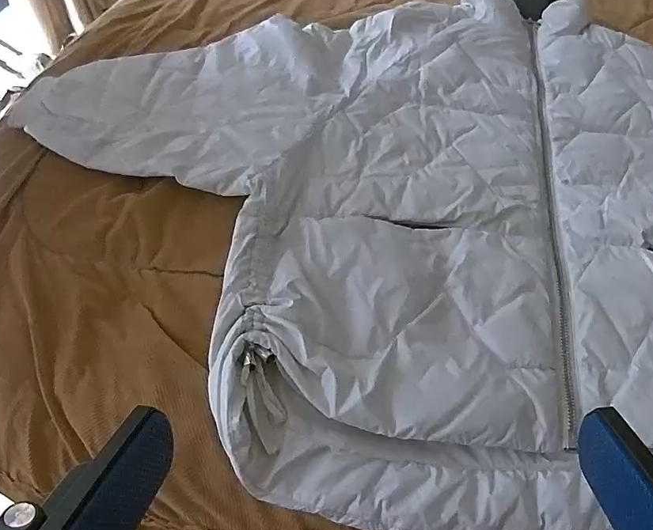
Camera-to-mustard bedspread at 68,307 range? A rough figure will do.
Close to 46 centimeters.
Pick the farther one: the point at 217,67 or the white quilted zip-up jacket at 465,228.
The point at 217,67 sits farther back.
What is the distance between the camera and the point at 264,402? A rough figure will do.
That's 36 centimeters.
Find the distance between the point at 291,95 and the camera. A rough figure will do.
About 58 centimeters.
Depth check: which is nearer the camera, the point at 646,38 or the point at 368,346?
Closer: the point at 368,346
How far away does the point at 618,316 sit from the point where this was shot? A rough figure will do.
Its depth is about 38 centimeters.
